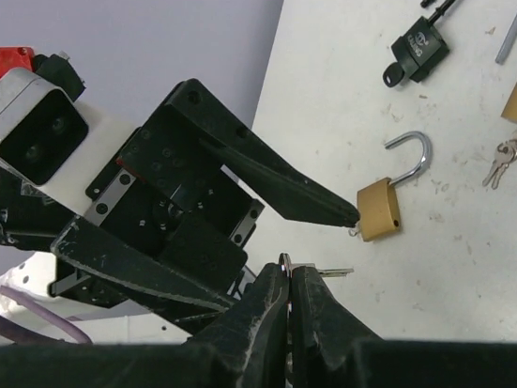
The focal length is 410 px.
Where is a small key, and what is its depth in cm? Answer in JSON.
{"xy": [507, 153], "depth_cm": 37.6}
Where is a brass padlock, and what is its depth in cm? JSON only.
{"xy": [376, 197], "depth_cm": 48.8}
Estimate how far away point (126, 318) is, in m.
0.527
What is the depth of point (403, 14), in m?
0.500
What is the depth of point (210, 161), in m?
0.246
